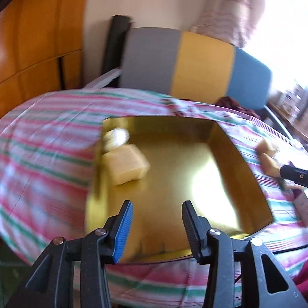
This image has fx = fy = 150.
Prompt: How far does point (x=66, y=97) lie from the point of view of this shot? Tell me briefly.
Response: 491 mm or so.

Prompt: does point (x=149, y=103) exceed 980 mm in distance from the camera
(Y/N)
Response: N

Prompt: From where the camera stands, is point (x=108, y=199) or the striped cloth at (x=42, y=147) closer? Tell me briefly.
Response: Looks like point (x=108, y=199).

